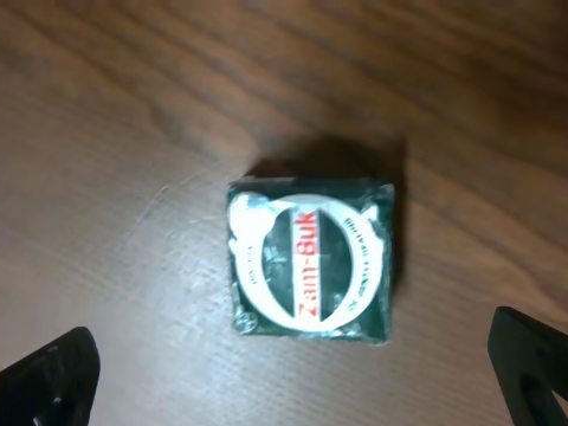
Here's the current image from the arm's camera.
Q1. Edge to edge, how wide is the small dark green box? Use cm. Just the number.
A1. 6.1

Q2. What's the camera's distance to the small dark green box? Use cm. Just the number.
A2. 14.4

